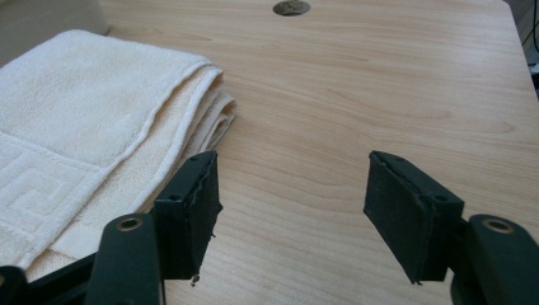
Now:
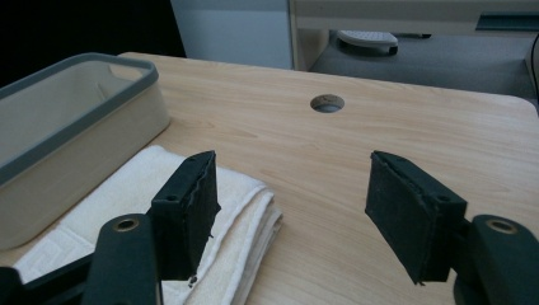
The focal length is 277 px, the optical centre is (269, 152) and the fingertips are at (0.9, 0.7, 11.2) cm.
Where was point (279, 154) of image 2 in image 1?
[235, 54]
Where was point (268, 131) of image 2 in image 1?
[224, 34]
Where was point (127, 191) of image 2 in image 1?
[36, 69]
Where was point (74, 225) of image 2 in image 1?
out of view
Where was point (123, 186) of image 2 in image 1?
[30, 65]
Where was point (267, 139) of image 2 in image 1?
[222, 41]
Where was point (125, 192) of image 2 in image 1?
[32, 71]
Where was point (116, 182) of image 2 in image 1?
[22, 61]
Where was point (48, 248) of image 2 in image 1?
out of view
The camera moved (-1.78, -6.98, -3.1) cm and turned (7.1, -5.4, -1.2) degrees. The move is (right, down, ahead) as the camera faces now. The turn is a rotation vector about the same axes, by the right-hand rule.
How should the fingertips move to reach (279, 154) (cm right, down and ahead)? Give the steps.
In image 1: (235, 54)
Lens distortion: small
Corrected for the turn = (235, 54) rotated by (-7.1, 5.4, 1.2) degrees = (264, 91)
Disparity in y = 91 − 154 = -63 px
Pixels from centre = 91 − 152 = -61 px
Depth = (focal length × move down − pixels from centre × move ahead) ÷ disparity = (277 × (-6.98) − (-61) × (-3.1)) ÷ (-63) = (-1933.46 − 189.1) ÷ (-63) = -2122.56 ÷ (-63) = 33.7 cm
Right of the camera = (x − centre x) × depth ÷ focal length = (279 − 269) × 33.7 ÷ 277 = 1.2 cm
Down from the camera = (y − centre y) × depth ÷ focal length = (154 − 152) × 33.7 ÷ 277 = 0.2 cm
From the fingertips = (right, down, depth) − fingertips = (1.2, 0.2, 33.7) − (0.9, 0.7, 11.2) = (0.3, -0.5, 22.5) cm
Between the fingers? no
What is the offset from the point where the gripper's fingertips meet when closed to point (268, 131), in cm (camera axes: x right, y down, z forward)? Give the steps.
In image 1: (224, 34)
Lens distortion: small
Corrected for the turn = (224, 34) rotated by (-7.1, 5.4, 1.2) degrees = (254, 73)
Disparity in y = 73 − 131 = -58 px
Pixels from centre = 73 − 152 = -79 px
Depth = (focal length × move down − pixels from centre × move ahead) ÷ disparity = (277 × (-6.98) − (-79) × (-3.1)) ÷ (-58) = (-1933.46 − 244.9) ÷ (-58) = -2178.36 ÷ (-58) = 37.6 cm
Right of the camera = (x − centre x) × depth ÷ focal length = (268 − 269) × 37.6 ÷ 277 = -0.1 cm
Down from the camera = (y − centre y) × depth ÷ focal length = (131 − 152) × 37.6 ÷ 277 = -2.9 cm
From the fingertips = (right, down, depth) − fingertips = (-0.1, -2.9, 37.6) − (0.9, 0.7, 11.2) = (-1.0, -3.6, 26.4) cm
Between the fingers? no
